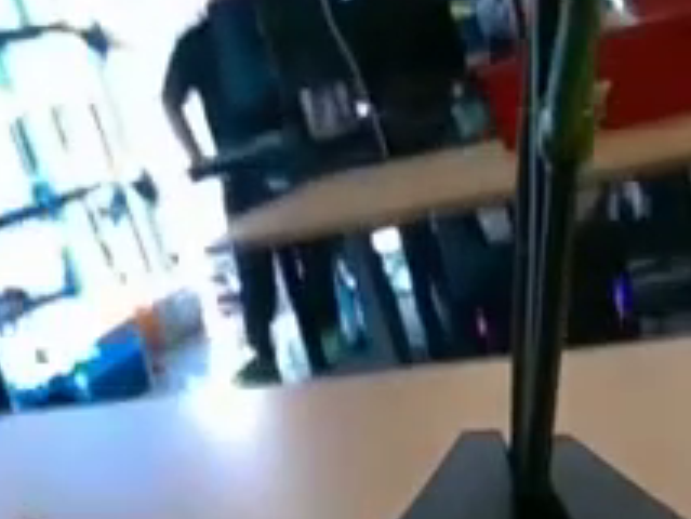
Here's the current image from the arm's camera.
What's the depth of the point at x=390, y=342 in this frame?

3.16 m.

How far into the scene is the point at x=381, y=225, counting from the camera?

2.52 m.

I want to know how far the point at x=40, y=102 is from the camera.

4.90 m.

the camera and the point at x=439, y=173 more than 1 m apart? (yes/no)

Yes.

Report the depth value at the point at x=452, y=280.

3.18 m.

